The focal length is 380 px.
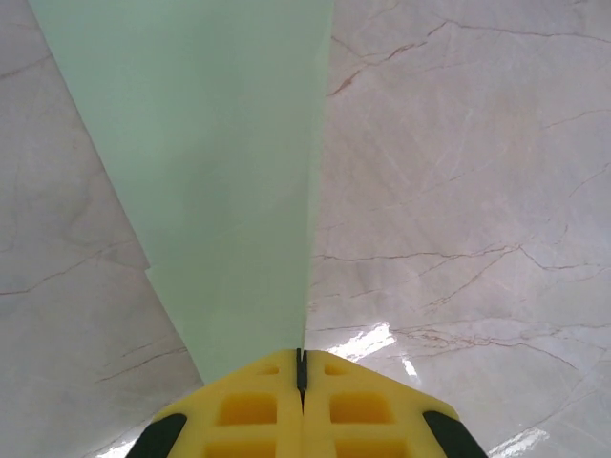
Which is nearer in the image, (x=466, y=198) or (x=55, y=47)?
(x=55, y=47)

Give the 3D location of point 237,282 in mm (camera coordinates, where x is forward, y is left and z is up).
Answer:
(115, 19, -16)

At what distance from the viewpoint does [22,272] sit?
0.100 metres

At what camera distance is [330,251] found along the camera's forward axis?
12.2cm

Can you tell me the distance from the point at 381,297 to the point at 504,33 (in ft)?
0.352

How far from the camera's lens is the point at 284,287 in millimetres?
119

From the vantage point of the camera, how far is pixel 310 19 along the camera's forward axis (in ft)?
0.389

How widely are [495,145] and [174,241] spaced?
11.8cm

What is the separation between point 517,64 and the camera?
13.9 centimetres

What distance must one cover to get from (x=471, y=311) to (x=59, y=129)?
0.145 metres

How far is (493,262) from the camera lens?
0.138 meters

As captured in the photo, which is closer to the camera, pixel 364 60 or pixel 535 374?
pixel 364 60

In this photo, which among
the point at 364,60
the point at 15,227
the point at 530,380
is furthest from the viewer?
the point at 530,380

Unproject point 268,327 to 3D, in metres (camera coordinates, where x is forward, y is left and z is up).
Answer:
(0.118, 0.010, -0.031)

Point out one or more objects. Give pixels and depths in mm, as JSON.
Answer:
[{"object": "paper plane", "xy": [215, 162], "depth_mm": 112}]

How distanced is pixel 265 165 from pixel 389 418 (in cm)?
7.8

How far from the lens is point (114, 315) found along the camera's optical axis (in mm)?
106

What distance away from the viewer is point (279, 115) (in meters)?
0.117
